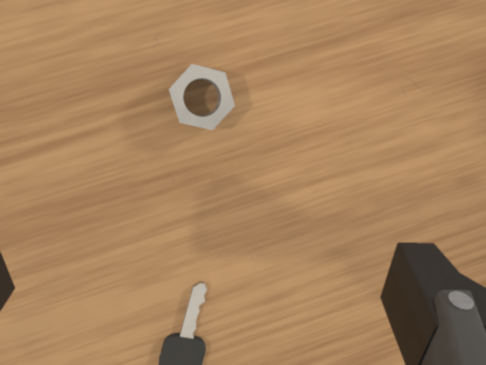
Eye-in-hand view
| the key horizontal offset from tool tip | left: 1.9 cm |
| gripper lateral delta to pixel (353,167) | right: 6.8 cm |
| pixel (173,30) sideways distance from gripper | left: 2.1 cm |
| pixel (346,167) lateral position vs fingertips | right: 6.5 cm |
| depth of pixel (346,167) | 20.7 cm |
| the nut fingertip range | 9.5 cm |
